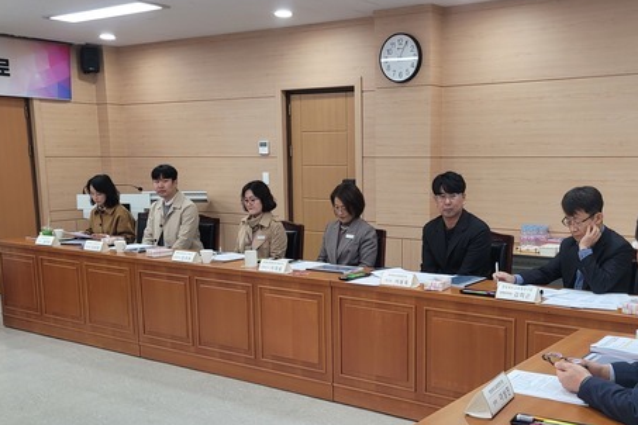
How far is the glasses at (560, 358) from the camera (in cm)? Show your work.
Endpoints: (541, 357), (587, 363)
Actual span ≈ 14.4 cm
Span in the image = √((587 − 541)² + (363 − 357)²) = 46 px
Focal length ≈ 740 px
Distance from the camera = focal length × actual span ÷ span in the image = 740 × 14.4 ÷ 46 = 231.7 cm
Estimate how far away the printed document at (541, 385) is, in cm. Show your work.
Endpoints: (512, 390), (585, 403)
Actual span ≈ 22.7 cm
Span in the image = √((585 − 512)² + (403 − 390)²) = 74 px
Distance from the camera = focal length × actual span ÷ span in the image = 740 × 22.7 ÷ 74 = 227.0 cm
